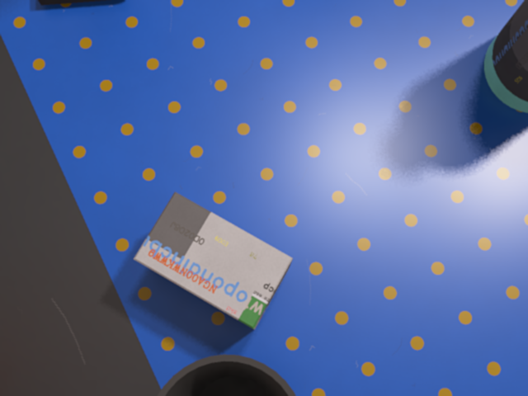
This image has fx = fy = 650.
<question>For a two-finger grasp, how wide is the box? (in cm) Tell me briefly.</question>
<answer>Looks like 4.0 centimeters.</answer>
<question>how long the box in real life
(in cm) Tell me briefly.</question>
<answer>I make the box about 7.1 centimeters.</answer>
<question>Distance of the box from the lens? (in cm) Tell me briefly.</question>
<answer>It's 32.8 centimeters away.</answer>
